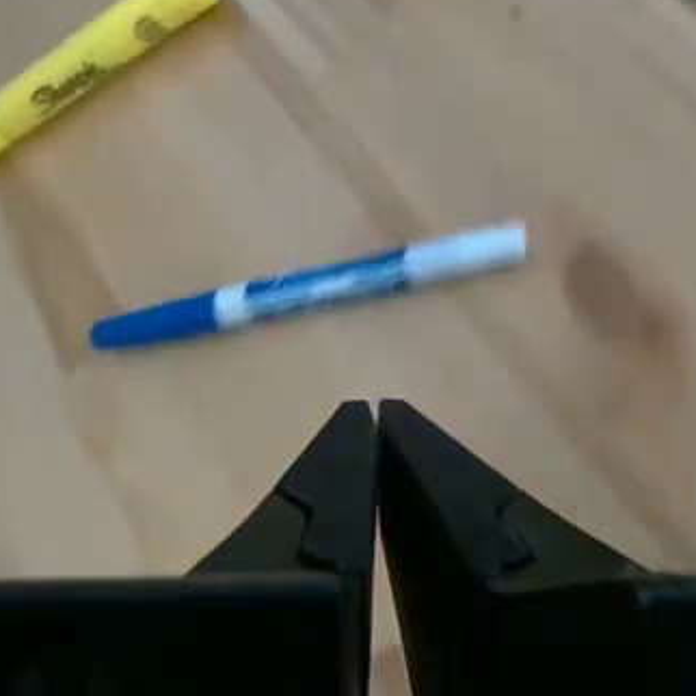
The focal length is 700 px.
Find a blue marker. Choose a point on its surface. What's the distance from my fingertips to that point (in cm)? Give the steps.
Where the fingertips would meet: at (379, 428), depth ~ 10.9 cm
Blue marker: at (305, 288), depth ~ 20.0 cm
Ahead = object depth - fingertip depth = 20.0 - 10.9 = 9.1 cm
Right of the fingertips ~ -1.2 cm
Down from the fingertips ~ -2.4 cm
Total distance = sqrt(ahead**2 + right**2 + down**2) = sqrt(9.1**2 + (-1.2)**2 + (-2.4)**2) = 9.5 cm
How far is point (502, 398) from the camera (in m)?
0.184
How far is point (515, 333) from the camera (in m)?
0.185
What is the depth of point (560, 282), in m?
0.183
